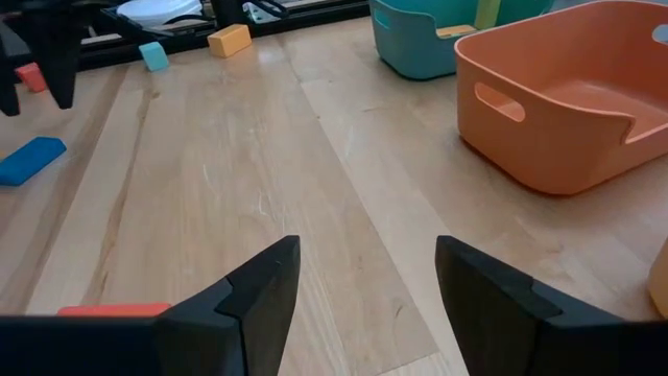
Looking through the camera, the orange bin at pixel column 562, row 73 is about 34.5 centimeters away.
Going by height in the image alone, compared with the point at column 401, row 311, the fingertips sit higher.
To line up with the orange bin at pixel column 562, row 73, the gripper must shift right.
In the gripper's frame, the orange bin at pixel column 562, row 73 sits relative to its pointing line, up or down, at 4.7 centimeters up.
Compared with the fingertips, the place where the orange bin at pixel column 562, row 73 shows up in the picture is higher.
